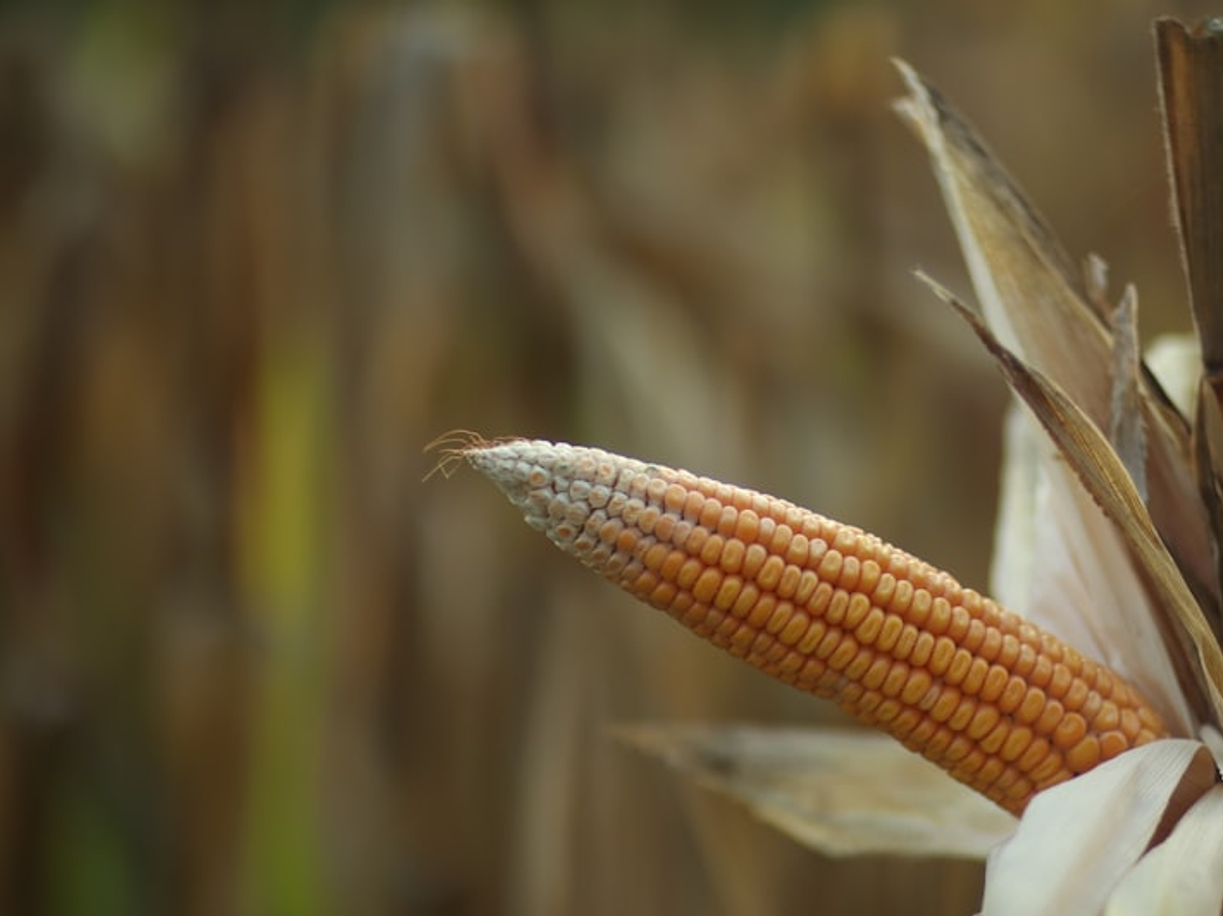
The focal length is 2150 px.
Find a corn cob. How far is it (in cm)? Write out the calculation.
Pixel: (832, 613)
Endpoints: (455, 448), (1127, 748)
Size in the image = √((1127 − 455)² + (748 − 448)²) = 736 px
Actual size ≈ 16.2 cm
Distance from the camera = focal length × actual size ÷ size in the image = 2150 × 16.2 ÷ 736 = 47.3 cm
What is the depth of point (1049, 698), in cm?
49.7
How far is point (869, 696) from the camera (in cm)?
48.5
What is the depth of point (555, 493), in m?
0.455
